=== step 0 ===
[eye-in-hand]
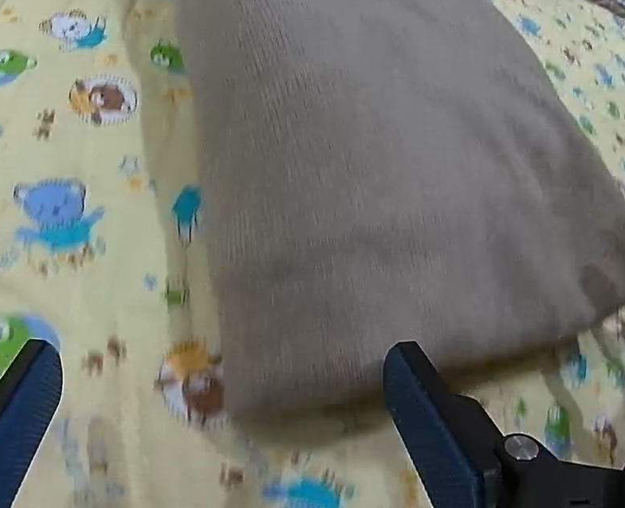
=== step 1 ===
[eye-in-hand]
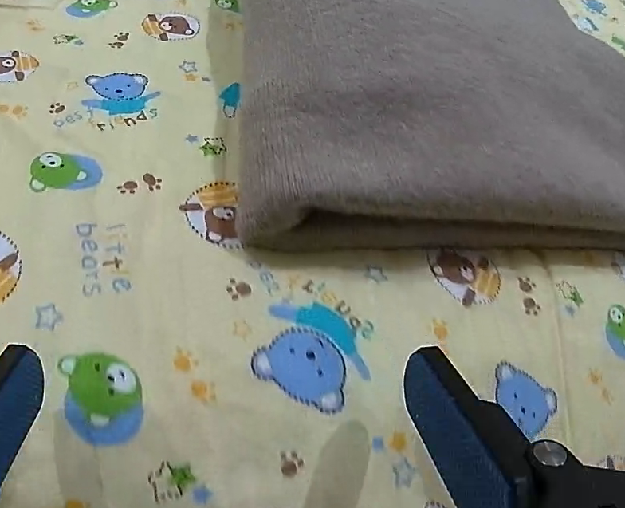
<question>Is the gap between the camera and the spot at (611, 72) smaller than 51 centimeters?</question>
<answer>yes</answer>
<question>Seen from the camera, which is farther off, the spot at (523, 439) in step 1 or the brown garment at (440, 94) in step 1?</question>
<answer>the brown garment at (440, 94) in step 1</answer>
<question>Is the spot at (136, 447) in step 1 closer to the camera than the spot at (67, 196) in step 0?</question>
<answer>yes</answer>
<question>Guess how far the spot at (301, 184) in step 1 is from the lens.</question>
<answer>15.4 centimeters</answer>
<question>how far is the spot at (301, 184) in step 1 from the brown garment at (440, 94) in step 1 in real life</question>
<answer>6.6 centimeters</answer>
